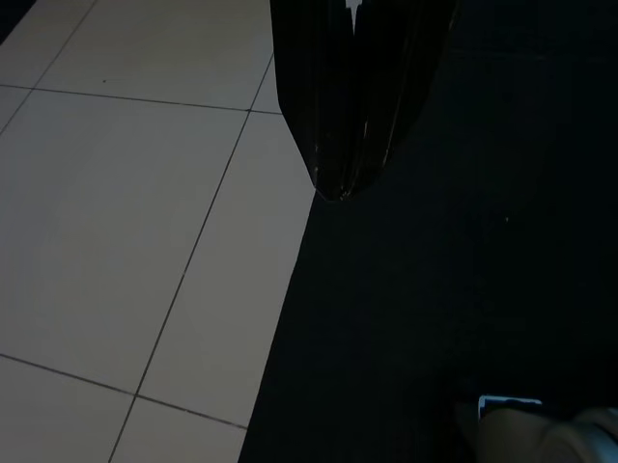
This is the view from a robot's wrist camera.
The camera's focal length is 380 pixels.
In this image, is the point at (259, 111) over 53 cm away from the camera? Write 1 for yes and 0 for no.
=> 1
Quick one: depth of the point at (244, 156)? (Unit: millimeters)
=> Around 752 mm
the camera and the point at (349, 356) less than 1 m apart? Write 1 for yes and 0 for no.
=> 1
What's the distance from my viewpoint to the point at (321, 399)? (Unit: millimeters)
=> Around 539 mm
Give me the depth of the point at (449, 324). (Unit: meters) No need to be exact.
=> Around 0.56 m
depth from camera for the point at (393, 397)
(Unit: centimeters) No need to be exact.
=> Around 53 cm
